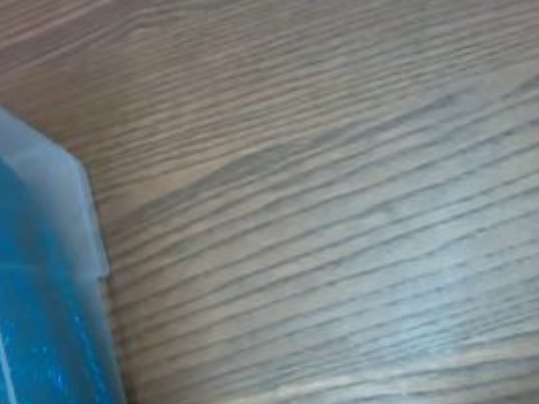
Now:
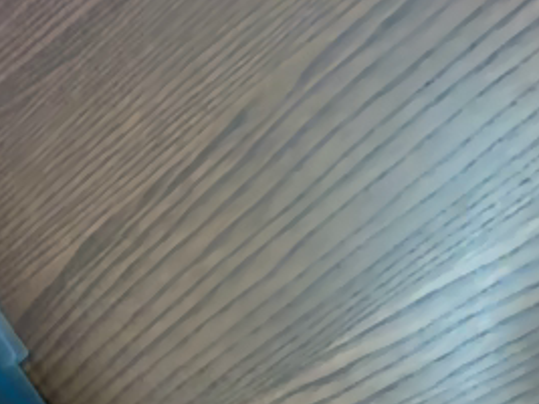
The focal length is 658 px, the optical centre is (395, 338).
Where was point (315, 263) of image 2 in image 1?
[478, 259]
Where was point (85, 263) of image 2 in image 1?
[229, 181]
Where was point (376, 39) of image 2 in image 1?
out of view
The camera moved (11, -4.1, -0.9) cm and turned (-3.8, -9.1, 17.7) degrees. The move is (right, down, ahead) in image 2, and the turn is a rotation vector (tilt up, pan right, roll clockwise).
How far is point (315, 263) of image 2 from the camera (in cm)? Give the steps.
Same point in image 1: (478, 259)
Lens distortion: small
Corrected for the turn = (478, 259) rotated by (3.8, 9.1, -17.7) degrees = (551, 173)
Parallax in x = 551 - 315 = 236 px
Pixels from centre = 551 - 395 = 156 px
Depth = (focal length * move right - pixels from centre * move ahead) / parallax = (658 * 11 - 156 * (-0.9)) / 236 = (7238 - (-140.4)) / 236 = 7378.4 / 236 = 31.3 cm
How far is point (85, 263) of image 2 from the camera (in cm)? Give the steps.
Same point in image 1: (229, 181)
Lens distortion: small
Corrected for the turn = (229, 181) rotated by (3.8, 9.1, -17.7) degrees = (288, 182)
Parallax in x = 288 - 85 = 203 px
Pixels from centre = 288 - 395 = -107 px
Depth = (focal length * move right - pixels from centre * move ahead) / parallax = (658 * 11 - (-107) * (-0.9)) / 203 = (7238 - 96.3) / 203 = 7141.7 / 203 = 35.2 cm
